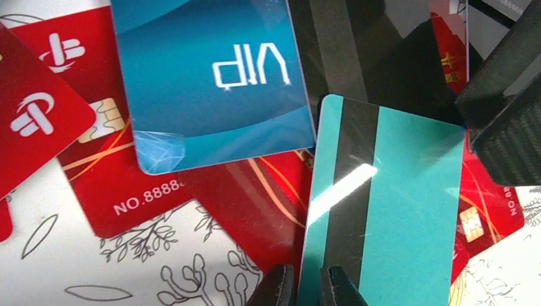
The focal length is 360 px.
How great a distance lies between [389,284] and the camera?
103 millimetres

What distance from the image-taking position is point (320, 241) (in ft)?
0.323

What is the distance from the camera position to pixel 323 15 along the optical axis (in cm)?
10.7

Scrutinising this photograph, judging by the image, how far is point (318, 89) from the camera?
0.337 ft

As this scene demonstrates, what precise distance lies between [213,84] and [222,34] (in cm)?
1.5

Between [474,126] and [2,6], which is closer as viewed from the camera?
[2,6]

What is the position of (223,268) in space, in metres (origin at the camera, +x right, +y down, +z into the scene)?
(-0.012, 0.030, 0.094)

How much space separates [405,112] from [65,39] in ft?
0.314

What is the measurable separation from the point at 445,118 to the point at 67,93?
111 millimetres

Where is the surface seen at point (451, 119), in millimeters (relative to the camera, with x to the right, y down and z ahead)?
(62, -12, 117)

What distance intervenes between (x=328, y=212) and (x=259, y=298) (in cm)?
3.5

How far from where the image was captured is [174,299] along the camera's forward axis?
90mm

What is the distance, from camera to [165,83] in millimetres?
91

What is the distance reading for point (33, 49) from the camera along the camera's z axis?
0.288ft

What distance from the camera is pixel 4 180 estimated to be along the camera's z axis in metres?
0.082

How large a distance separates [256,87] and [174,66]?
0.85 inches

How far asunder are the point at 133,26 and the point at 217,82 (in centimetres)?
2.4

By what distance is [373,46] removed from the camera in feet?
0.363

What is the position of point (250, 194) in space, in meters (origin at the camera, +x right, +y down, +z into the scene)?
(-0.005, 0.011, 0.098)

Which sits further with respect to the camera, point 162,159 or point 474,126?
point 474,126

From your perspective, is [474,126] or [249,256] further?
[474,126]
